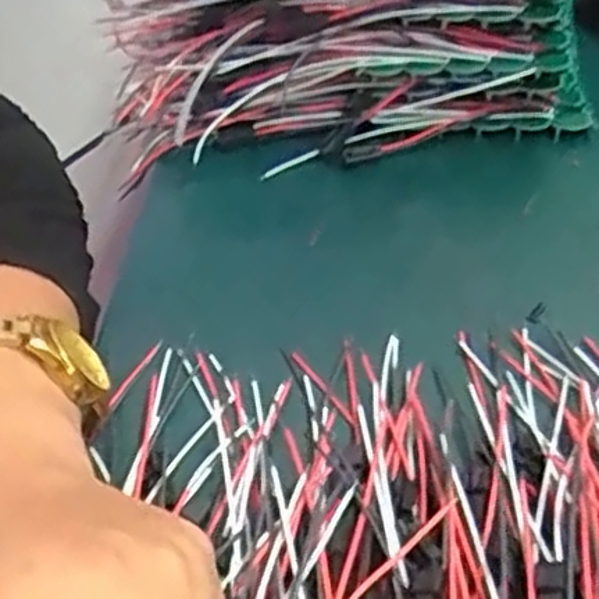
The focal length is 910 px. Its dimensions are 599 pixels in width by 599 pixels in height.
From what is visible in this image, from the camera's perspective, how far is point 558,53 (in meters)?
0.41

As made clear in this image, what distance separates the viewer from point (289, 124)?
0.45 meters

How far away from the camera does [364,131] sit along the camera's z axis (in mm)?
435

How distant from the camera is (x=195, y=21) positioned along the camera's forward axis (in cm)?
45.7

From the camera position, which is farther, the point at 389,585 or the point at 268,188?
the point at 268,188

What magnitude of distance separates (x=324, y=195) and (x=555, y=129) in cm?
12.5

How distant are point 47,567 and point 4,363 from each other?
97mm

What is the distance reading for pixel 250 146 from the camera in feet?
1.45

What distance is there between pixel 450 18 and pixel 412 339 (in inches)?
6.91

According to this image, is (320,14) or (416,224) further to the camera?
(320,14)

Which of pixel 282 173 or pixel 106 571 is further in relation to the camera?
pixel 282 173

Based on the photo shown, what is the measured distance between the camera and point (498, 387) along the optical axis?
0.993 feet

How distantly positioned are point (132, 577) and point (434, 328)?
18.5cm

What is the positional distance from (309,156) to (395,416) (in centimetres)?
17.9

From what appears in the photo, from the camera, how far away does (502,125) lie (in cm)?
44.2

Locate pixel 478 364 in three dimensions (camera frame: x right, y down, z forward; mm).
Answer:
(60, 22, 311)

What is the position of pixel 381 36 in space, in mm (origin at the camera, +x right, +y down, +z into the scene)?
(39, -126, 434)

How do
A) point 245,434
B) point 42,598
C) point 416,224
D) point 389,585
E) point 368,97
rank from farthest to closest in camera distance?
1. point 368,97
2. point 416,224
3. point 245,434
4. point 389,585
5. point 42,598

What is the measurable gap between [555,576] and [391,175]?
227 millimetres

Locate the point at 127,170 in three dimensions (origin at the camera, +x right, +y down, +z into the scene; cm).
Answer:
(-8.7, -6.5, 45.6)

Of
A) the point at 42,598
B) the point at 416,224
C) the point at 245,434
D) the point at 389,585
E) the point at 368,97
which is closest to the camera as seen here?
the point at 42,598

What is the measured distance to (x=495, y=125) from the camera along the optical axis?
443 millimetres

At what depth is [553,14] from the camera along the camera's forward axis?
1.358 ft
